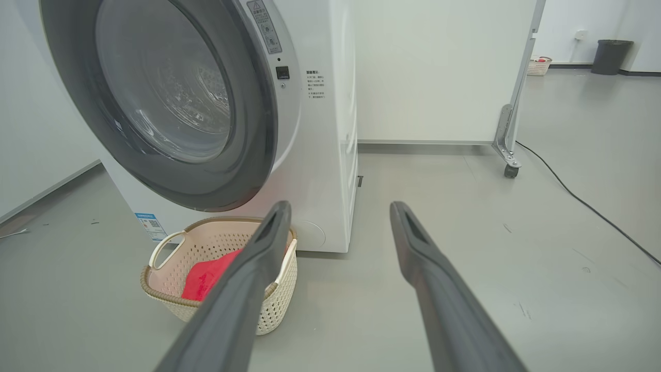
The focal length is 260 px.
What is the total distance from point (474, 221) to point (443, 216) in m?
0.084

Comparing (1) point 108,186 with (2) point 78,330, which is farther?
(1) point 108,186

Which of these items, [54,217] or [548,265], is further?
[54,217]

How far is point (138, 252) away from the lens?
2.345ft

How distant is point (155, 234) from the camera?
0.688 m

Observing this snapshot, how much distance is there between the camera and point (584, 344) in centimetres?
42.4

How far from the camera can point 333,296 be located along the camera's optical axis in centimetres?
55.5

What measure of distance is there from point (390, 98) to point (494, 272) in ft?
2.225

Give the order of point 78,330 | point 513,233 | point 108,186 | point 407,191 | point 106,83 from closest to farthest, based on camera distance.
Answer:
point 106,83, point 78,330, point 513,233, point 407,191, point 108,186

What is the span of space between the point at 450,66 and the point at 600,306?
77.7 cm

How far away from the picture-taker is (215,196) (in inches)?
19.19

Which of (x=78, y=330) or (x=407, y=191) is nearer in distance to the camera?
(x=78, y=330)

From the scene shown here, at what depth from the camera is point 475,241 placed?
2.165 feet

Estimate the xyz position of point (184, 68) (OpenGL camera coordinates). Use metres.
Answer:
(-0.268, 0.218, -0.466)

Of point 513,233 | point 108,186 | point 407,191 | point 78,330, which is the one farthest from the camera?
point 108,186

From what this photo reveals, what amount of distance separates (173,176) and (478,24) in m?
0.981

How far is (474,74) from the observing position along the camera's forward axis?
2.862 ft

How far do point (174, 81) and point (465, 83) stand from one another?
0.903 metres

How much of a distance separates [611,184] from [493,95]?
0.491 metres

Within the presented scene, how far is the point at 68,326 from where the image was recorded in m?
0.533

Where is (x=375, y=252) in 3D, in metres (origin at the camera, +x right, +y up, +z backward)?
(0.121, -0.172, -0.650)

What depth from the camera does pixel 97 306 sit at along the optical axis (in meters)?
0.574

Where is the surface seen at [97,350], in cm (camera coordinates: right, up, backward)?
(-46.7, -33.2, -48.7)
